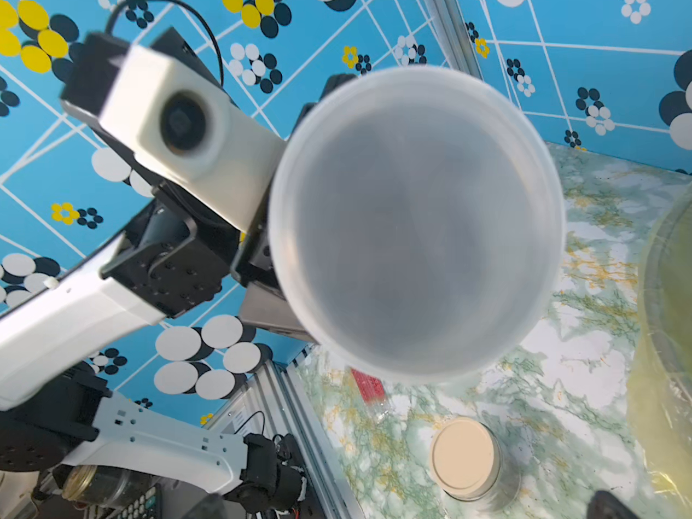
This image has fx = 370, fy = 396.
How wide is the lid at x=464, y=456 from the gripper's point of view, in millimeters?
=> Close to 77 millimeters.
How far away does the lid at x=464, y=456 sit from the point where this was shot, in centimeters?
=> Somewhere near 40.4 centimeters.
